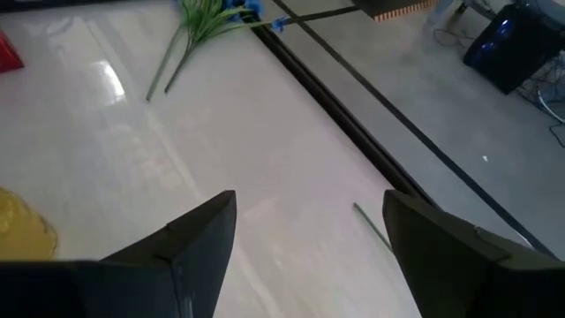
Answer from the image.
1. For the fingers to point straight at the yellow vase at (x=28, y=235), how much horizontal and vertical travel is needed? No need to be exact.
Left by 20 centimetres; down by 7 centimetres.
2. Project the fingertip-to-yellow vase at (x=28, y=235) vector onto the approach axis: how long is it? No need to be exact.
8 centimetres.
